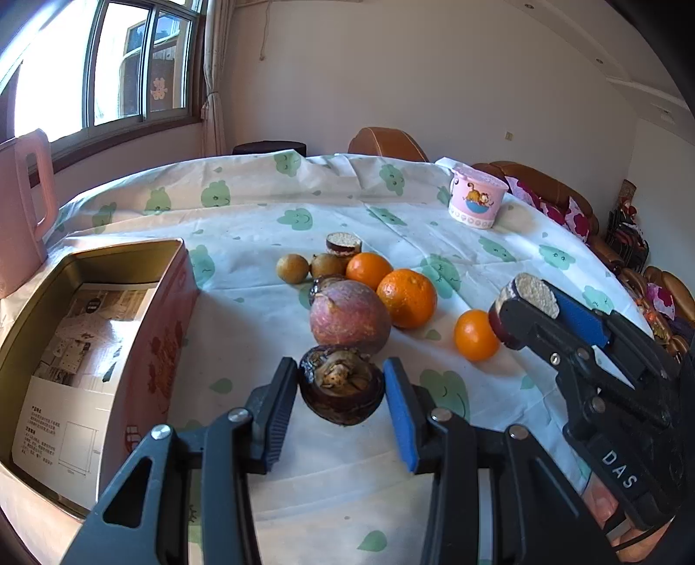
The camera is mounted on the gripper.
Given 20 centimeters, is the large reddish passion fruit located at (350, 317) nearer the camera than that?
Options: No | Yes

Yes

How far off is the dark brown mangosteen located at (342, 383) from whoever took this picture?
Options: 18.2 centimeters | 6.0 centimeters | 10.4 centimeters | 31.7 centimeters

10.4 centimeters

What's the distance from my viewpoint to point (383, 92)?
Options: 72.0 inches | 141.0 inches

72.0 inches

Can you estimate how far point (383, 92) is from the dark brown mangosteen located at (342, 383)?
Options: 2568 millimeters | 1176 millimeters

2568 millimeters

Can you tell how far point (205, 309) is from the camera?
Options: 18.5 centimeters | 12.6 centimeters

18.5 centimeters

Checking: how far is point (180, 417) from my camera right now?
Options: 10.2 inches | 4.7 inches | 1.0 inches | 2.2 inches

4.7 inches

